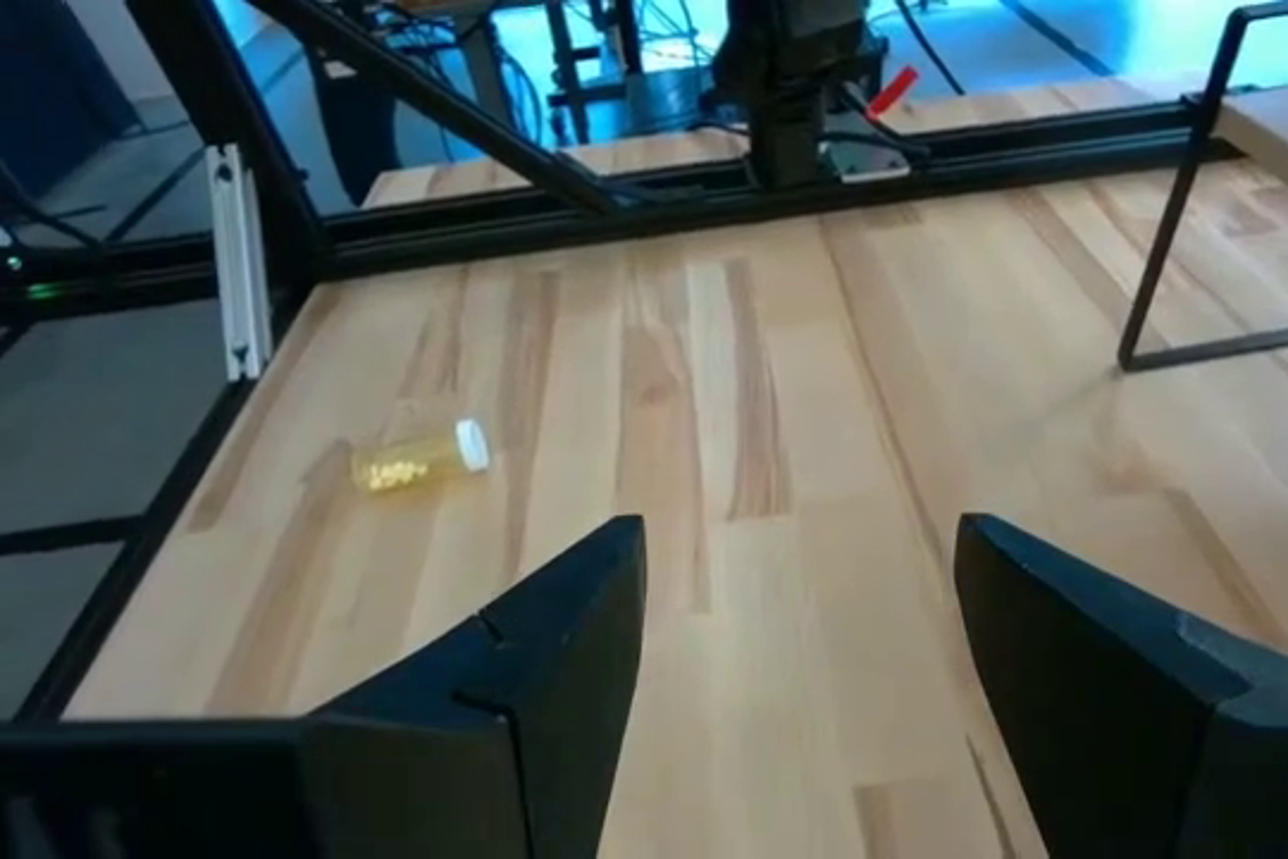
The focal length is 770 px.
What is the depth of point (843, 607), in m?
0.32
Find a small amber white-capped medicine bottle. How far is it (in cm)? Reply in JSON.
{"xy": [442, 454], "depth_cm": 39.7}
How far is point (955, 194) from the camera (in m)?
0.58
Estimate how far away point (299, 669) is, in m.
0.32
